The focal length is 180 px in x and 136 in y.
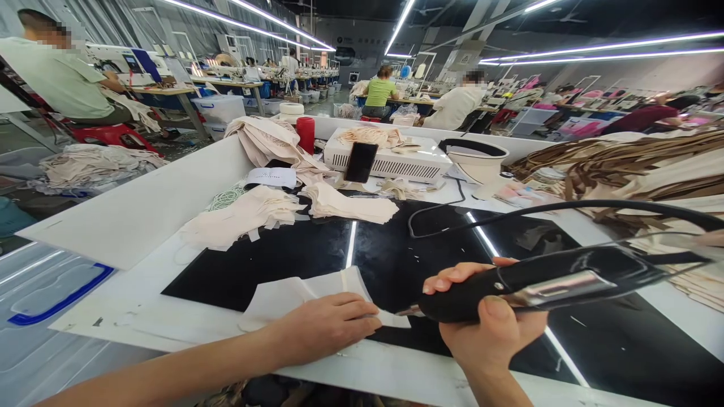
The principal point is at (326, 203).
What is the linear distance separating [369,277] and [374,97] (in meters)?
2.92

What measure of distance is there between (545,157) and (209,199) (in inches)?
44.29

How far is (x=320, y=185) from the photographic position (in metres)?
0.44

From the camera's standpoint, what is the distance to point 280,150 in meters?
0.52

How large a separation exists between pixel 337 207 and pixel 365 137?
1.034 feet

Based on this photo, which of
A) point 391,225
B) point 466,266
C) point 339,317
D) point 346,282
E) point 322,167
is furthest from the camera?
point 322,167

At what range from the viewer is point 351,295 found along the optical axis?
24.6 cm

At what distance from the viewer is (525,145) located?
69.5 centimetres

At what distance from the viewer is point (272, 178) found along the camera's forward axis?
479 millimetres

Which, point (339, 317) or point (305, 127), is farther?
point (305, 127)

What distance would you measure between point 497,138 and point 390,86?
2.30m

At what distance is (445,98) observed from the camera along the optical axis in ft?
6.87

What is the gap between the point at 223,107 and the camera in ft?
6.30

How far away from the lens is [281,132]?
53.5 centimetres

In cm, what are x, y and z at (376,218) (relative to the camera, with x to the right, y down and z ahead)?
(11.9, 4.9, 42.1)

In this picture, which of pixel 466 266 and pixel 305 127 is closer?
pixel 466 266

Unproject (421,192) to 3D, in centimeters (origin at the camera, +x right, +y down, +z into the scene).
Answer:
(28.5, -4.3, 52.8)

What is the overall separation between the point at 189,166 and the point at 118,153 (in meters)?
1.35

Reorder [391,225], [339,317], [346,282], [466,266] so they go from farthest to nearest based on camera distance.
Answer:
[391,225]
[346,282]
[339,317]
[466,266]

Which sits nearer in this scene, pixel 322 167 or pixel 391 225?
pixel 391 225

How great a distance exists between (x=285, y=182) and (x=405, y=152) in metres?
0.38

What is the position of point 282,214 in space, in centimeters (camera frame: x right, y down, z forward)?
(-9.9, 3.2, 39.1)

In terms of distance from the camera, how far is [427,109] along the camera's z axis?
8.899 ft
